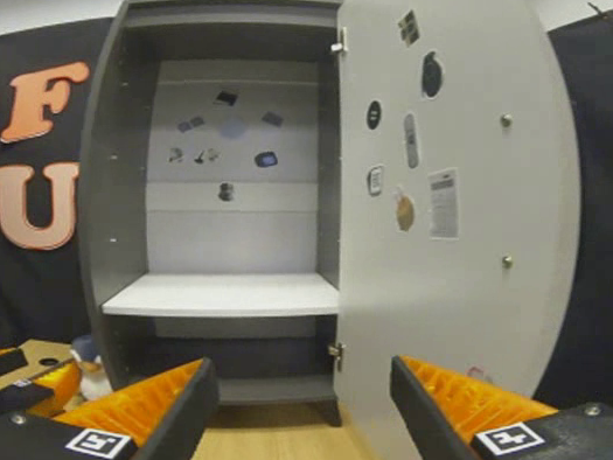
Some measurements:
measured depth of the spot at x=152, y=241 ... 73.9 centimeters.
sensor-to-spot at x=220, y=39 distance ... 58.4 centimeters.
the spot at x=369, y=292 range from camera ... 41.9 centimeters.
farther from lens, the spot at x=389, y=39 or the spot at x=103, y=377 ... The spot at x=103, y=377.
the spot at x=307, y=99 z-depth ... 78.1 centimeters.
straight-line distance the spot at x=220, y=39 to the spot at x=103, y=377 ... 73.5 centimeters.
